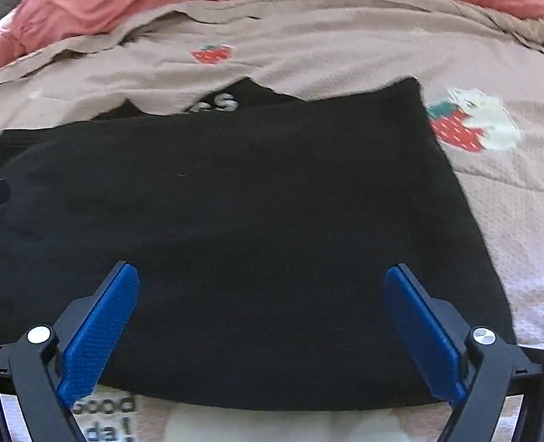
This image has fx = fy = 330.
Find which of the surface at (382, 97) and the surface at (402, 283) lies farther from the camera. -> The surface at (382, 97).
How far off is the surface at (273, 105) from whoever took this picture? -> 9.9 inches.
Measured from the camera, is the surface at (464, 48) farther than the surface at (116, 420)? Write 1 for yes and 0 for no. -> 1
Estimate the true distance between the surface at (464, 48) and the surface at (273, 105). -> 11.0 inches.
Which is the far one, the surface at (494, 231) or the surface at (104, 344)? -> The surface at (494, 231).
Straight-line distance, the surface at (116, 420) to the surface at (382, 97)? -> 10.6 inches.
